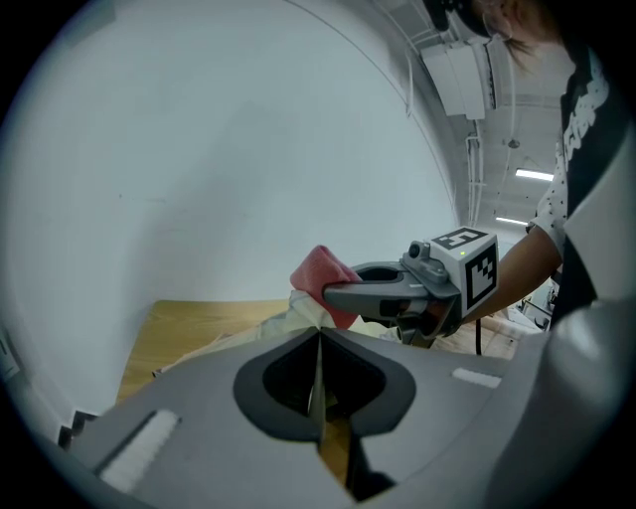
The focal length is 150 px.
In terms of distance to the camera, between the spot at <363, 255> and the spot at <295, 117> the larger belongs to the spot at <363, 255>.
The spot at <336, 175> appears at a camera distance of 53.5 centimetres.
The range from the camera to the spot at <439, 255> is 13.4 centimetres.
